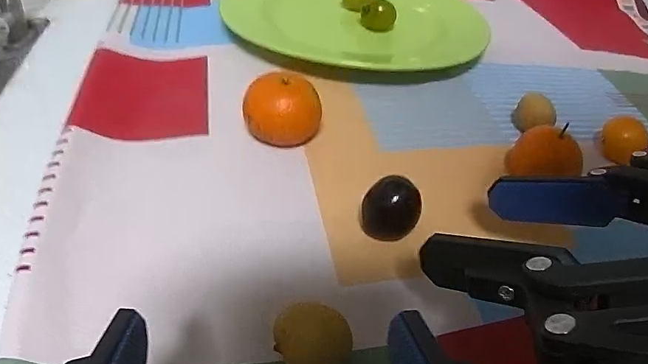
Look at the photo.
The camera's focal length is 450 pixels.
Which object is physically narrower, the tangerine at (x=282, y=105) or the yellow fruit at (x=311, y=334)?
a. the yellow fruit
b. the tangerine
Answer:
a.
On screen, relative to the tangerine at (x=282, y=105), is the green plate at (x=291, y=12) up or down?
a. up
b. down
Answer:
a.
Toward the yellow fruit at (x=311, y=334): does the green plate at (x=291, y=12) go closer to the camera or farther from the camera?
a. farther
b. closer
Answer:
b.
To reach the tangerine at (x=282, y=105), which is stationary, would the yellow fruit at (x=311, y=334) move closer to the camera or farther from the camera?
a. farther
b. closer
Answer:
a.
